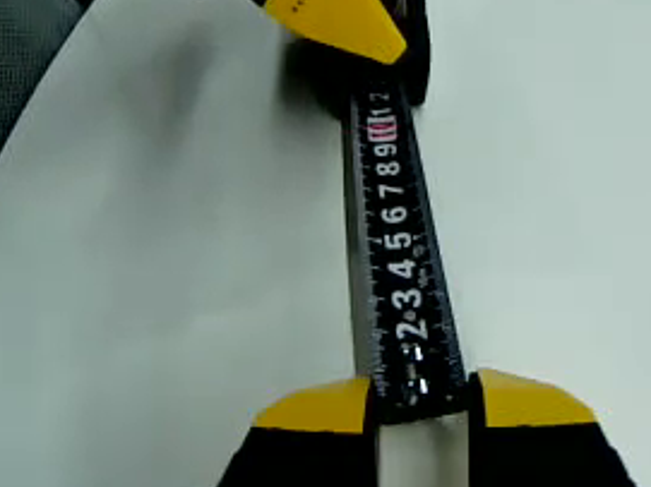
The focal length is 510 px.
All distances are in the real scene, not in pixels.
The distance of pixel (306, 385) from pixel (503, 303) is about 65 millimeters.
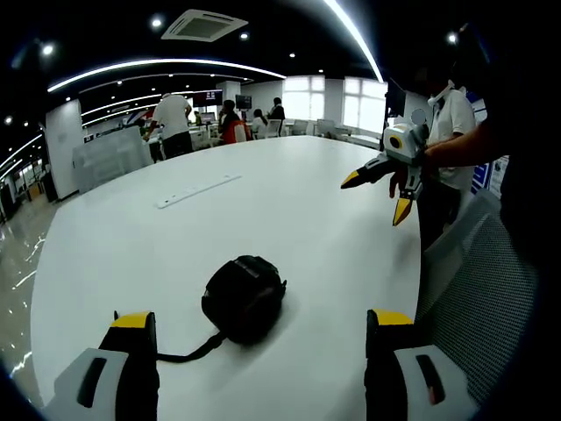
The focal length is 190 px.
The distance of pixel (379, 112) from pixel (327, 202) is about 5635 millimeters.
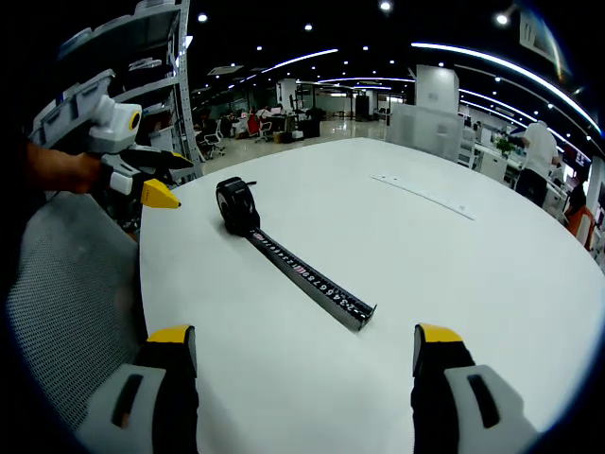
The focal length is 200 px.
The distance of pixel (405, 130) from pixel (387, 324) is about 1226 millimeters.
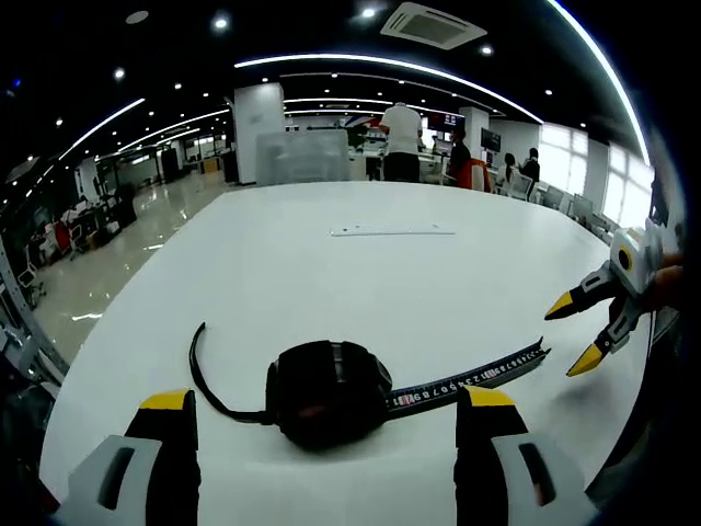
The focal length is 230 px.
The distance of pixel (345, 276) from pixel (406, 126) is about 2459 millimeters.
